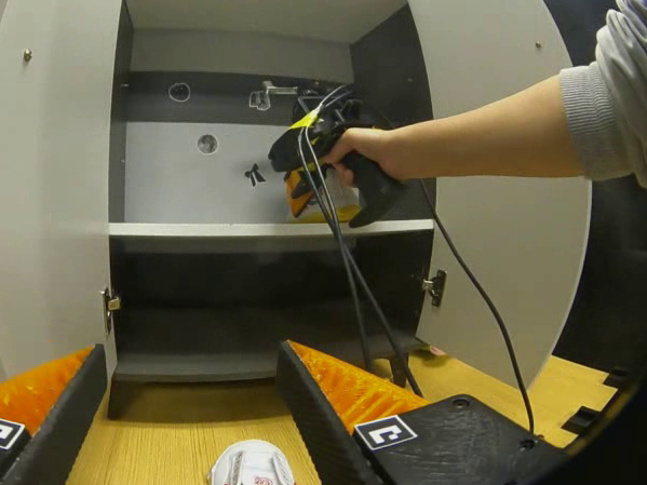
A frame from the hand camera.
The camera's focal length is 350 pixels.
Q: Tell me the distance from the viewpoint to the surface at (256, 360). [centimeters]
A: 42.3 cm
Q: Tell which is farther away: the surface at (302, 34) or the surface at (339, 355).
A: the surface at (302, 34)
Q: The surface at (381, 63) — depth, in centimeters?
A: 57.9 cm
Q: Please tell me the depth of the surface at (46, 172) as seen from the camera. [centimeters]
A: 15.9 cm
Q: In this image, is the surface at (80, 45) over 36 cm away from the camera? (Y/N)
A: N
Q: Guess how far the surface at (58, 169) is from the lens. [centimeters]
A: 17.8 cm
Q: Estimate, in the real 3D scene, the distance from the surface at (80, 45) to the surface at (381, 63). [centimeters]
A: 54.5 cm
